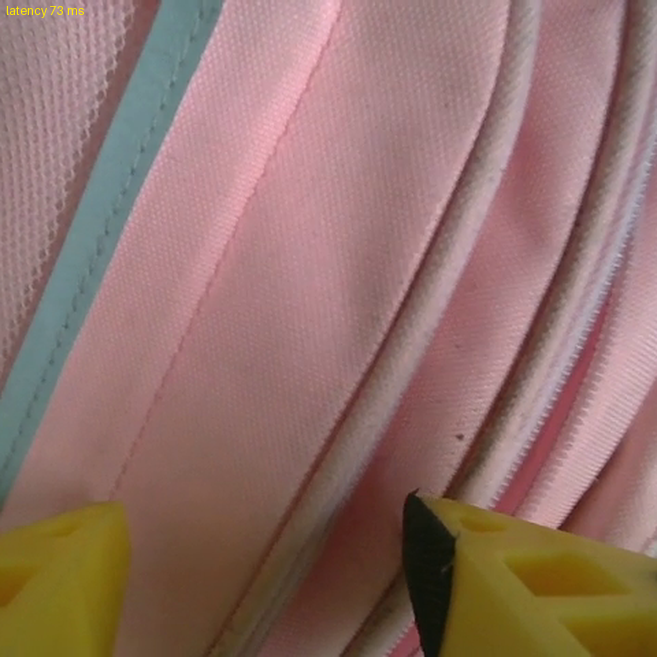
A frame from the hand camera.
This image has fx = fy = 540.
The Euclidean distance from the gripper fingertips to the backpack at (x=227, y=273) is 4 centimeters.
